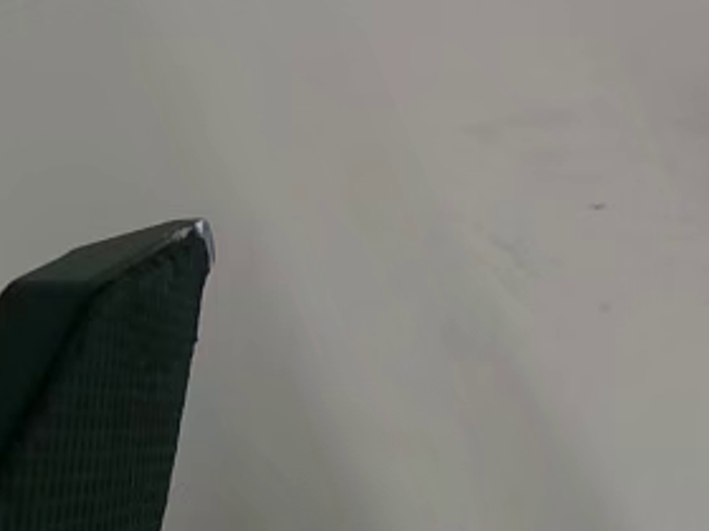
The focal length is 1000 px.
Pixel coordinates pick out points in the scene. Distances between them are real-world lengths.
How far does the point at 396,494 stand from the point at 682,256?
0.288ft

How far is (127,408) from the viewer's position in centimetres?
8.1

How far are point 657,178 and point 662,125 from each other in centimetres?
1.7

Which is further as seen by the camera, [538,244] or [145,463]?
[538,244]

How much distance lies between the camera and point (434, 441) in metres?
0.229

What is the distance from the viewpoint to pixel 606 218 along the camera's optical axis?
0.807 ft

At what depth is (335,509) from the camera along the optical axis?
0.225 metres

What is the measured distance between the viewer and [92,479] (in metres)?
0.074

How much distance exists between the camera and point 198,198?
0.274 m

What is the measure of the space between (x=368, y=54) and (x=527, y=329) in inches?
3.90

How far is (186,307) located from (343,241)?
16.2 centimetres

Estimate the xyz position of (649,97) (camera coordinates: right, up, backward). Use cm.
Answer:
(8.0, 4.5, -26.0)

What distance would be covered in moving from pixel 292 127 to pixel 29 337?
211 millimetres

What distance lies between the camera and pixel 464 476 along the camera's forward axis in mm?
224

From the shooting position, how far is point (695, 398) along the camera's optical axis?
22.1 centimetres

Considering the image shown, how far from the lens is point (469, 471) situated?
0.224 m

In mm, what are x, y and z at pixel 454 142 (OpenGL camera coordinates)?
(27, 33, -266)

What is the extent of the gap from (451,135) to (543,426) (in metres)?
0.084

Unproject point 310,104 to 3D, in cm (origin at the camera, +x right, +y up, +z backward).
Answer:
(-1.2, 4.6, -28.3)
